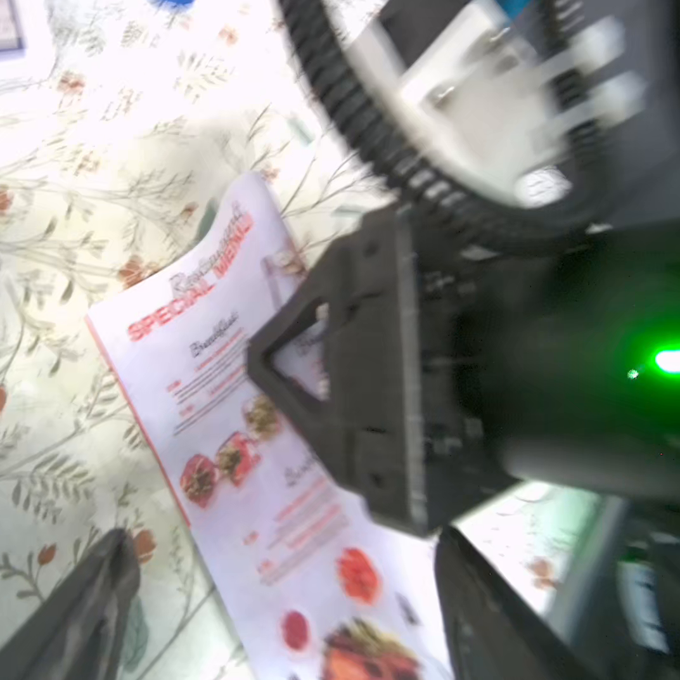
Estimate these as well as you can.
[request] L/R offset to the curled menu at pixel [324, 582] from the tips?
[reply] Right: 1.9 centimetres.
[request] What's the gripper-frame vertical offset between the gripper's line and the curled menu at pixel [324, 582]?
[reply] Down: 9.5 centimetres.
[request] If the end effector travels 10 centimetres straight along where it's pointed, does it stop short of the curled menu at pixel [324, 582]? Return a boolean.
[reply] False
